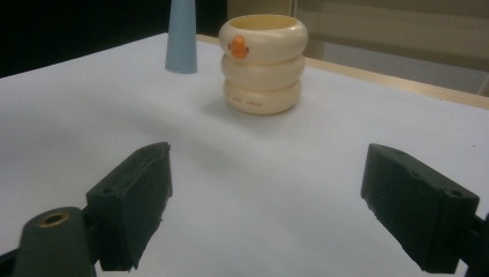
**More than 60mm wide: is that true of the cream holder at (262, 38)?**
yes

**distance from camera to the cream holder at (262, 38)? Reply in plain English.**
The cream holder at (262, 38) appears at a camera distance of 25.7cm.

